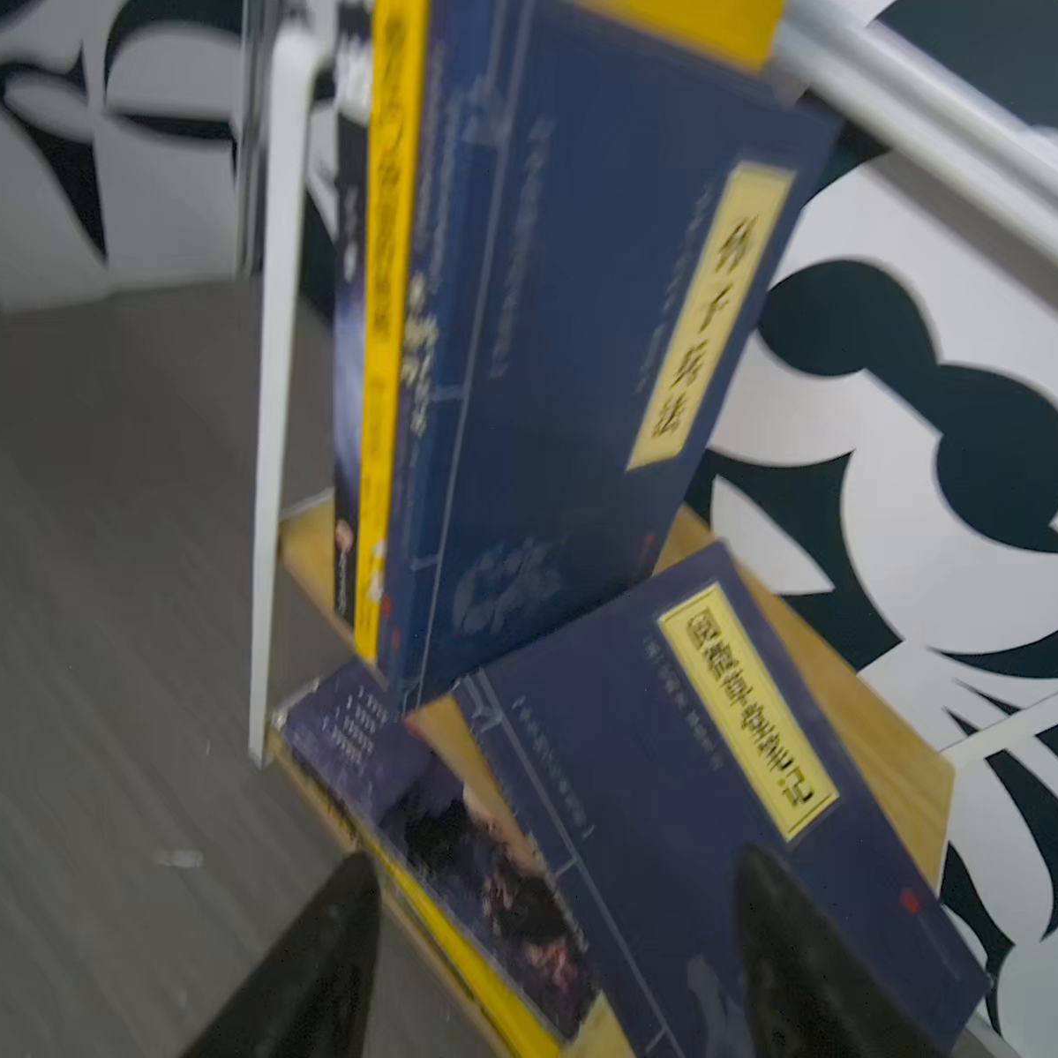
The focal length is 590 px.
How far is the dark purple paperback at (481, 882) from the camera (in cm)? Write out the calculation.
True span ≈ 20.3 cm
Endpoints: (311, 691), (590, 1003)
Span in the image = √((590 - 311)² + (1003 - 691)²) = 419 px
Depth = focal length × true span / span in the image = 590 × 20.3 / 419 = 28.6 cm
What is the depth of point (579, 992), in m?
0.290
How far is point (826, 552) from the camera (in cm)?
44.6
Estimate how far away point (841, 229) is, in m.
0.364
